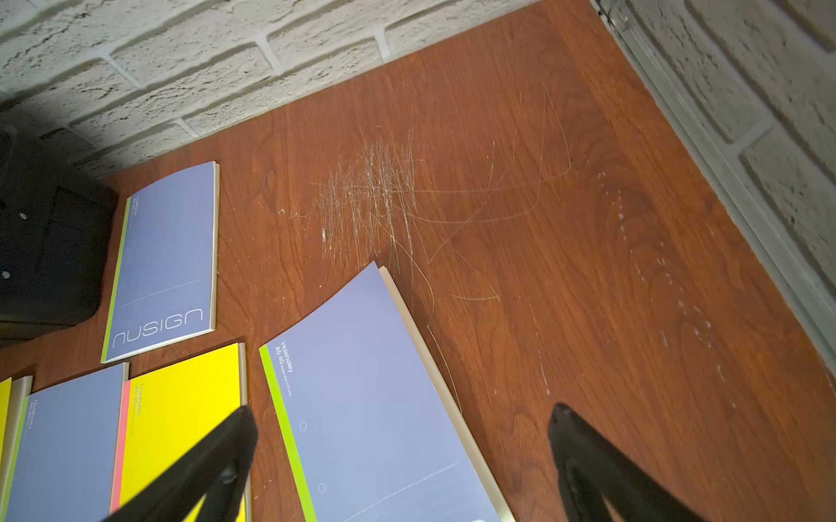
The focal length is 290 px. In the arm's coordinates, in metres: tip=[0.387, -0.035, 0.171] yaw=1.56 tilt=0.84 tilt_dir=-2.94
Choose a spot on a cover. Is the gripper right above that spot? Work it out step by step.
Cover: at (62, 466)
Where the gripper would land: (453, 393)
Error right in the image: about -0.404 m
Error up in the image: about -0.075 m
Image right, in the arm's axes = (cos(yaw), sin(yaw)) = (cos(1.56), sin(1.56)) = (0.011, 1.000)
Image up, in the arm's axes = (-sin(yaw), cos(yaw)) = (-1.000, 0.011)
Move = error right * image right + error up * image up = -0.404 * (0.011, 1.000) + (-0.075) * (-1.000, 0.011) = (0.071, -0.405) m
Target = tip + move = (0.387, -0.035) + (0.071, -0.405) = (0.458, -0.440) m
Length of the move = sqrt(0.071^2 + (-0.405)^2) = 0.411 m
Lined up (within 0.02 m)? 0.411 >= 0.02, so no
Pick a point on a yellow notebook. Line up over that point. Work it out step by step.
Yellow notebook: at (181, 399)
Where the gripper would land: (453, 393)
Error right in the image: about -0.270 m
Error up in the image: about -0.012 m
Image right, in the arm's axes = (cos(yaw), sin(yaw)) = (cos(1.56), sin(1.56)) = (0.011, 1.000)
Image up, in the arm's axes = (-sin(yaw), cos(yaw)) = (-1.000, 0.011)
Move = error right * image right + error up * image up = -0.270 * (0.011, 1.000) + (-0.012) * (-1.000, 0.011) = (0.009, -0.270) m
Target = tip + move = (0.387, -0.035) + (0.009, -0.270) = (0.396, -0.305) m
Length of the move = sqrt(0.009^2 + (-0.270)^2) = 0.270 m
Lined up to begin with (within 0.02 m)? 0.270 >= 0.02, so no
